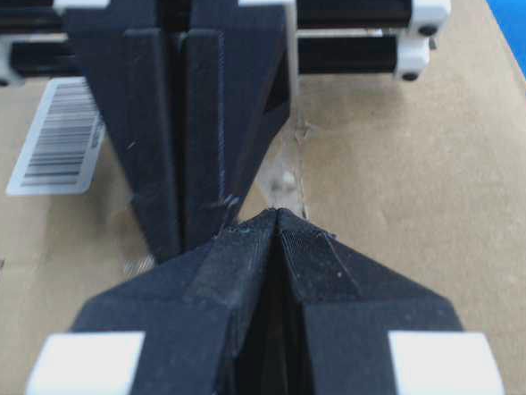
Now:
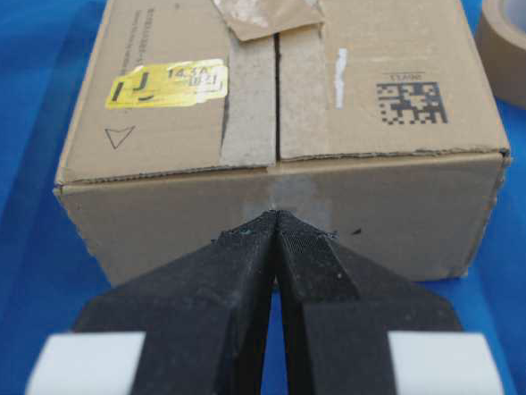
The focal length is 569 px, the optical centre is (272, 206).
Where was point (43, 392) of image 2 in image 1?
on the gripper
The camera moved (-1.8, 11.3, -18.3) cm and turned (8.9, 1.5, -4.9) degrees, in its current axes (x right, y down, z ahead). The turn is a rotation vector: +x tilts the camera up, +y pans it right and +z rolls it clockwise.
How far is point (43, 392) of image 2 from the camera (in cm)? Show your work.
Same point in image 1: it moves with the camera, so can't triangulate
Depth by eye ≈ 6.1 cm
